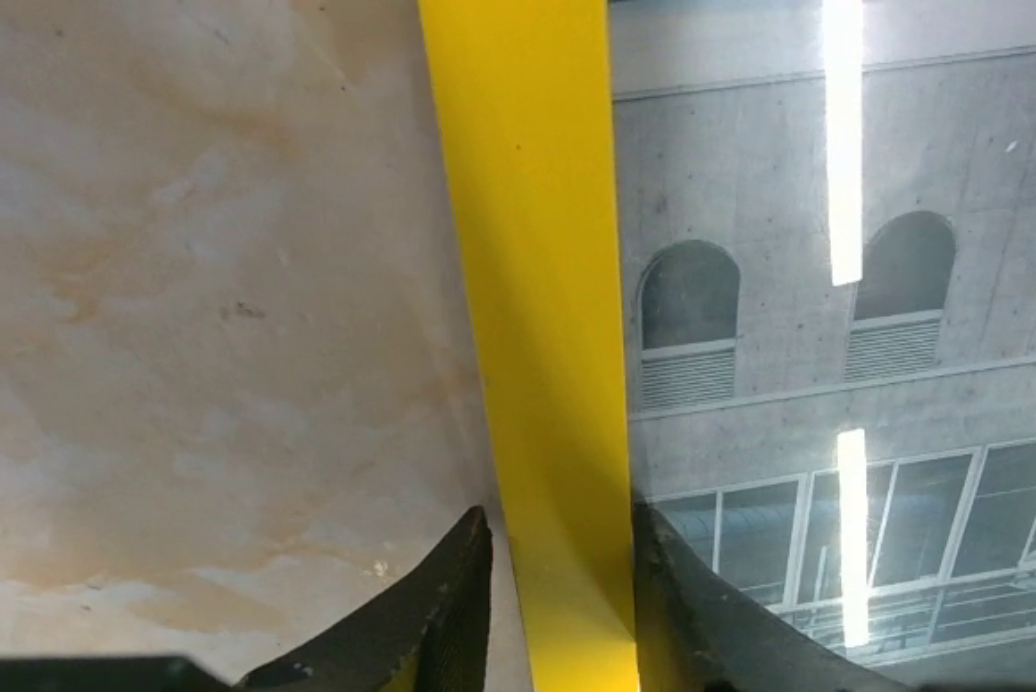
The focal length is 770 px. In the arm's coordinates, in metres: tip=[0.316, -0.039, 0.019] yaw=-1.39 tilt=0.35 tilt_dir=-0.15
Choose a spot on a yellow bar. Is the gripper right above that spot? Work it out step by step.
Yellow bar: at (517, 54)
Spot straight below the gripper: (564, 529)
Gap right in the image: about -0.007 m
Gap up in the image: about 0.084 m
Image right, in the arm's axes = (cos(yaw), sin(yaw)) = (cos(-1.39), sin(-1.39)) = (0.180, -0.984)
Image up, in the arm's axes = (-sin(yaw), cos(yaw)) = (0.984, 0.180)
Move = gap right * image right + gap up * image up = -0.007 * (0.180, -0.984) + 0.084 * (0.984, 0.180) = (0.081, 0.022) m
Target = tip + move = (0.316, -0.039) + (0.081, 0.022) = (0.397, -0.017) m
Distance to move = sqrt(0.081^2 + 0.022^2) = 0.084 m
Lined up (within 0.02 m)? 0.084 >= 0.02, so no
